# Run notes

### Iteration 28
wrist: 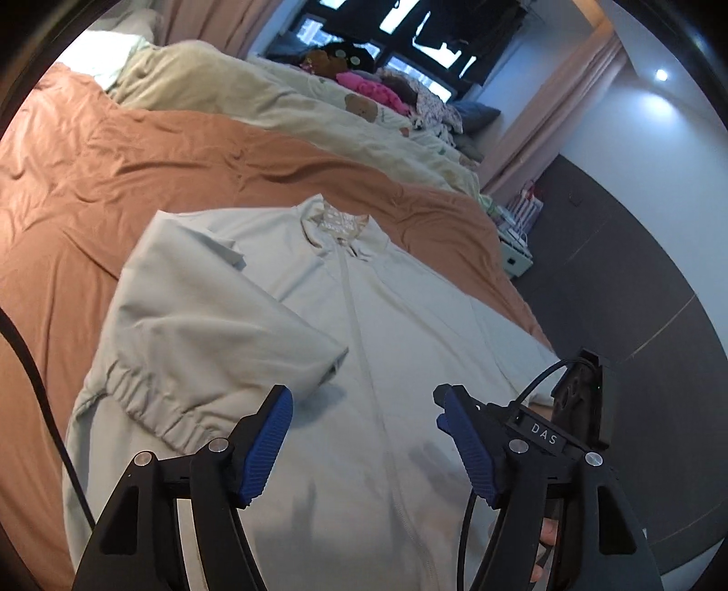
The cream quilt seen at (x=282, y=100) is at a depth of 67.2 cm.
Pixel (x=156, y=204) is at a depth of 33.7 cm.
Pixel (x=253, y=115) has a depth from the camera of 63.0 cm.

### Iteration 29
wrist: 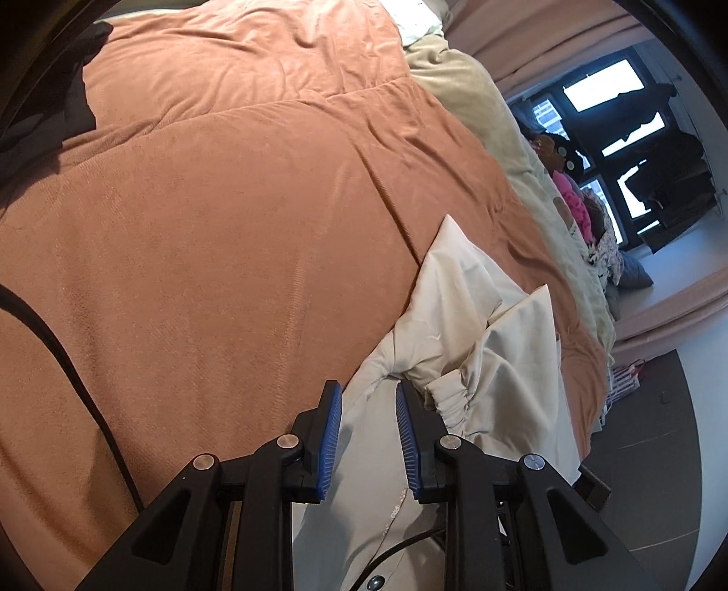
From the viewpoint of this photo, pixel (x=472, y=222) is 47.4 cm away.
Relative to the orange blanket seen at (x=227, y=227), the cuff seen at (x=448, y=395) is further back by 5.0 cm.
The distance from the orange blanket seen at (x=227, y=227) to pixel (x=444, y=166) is 46.1 cm.
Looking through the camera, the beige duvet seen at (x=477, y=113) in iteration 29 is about 61.9 cm away.
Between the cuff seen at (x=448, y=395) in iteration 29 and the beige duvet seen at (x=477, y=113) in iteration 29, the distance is 81.2 cm.
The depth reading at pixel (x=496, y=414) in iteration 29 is 25.4 cm.
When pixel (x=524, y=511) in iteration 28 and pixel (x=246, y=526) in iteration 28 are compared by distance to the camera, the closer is pixel (x=524, y=511) in iteration 28.
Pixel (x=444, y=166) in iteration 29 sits 47.9 cm from the camera.
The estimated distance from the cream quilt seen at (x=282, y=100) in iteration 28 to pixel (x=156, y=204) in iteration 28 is 60.7 cm.
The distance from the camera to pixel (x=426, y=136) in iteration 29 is 46.9 cm.
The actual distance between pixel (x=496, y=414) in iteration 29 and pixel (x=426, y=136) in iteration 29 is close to 50.6 cm.
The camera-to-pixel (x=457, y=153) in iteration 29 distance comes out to 52.2 cm.
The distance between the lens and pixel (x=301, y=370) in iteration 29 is 16.8 cm.
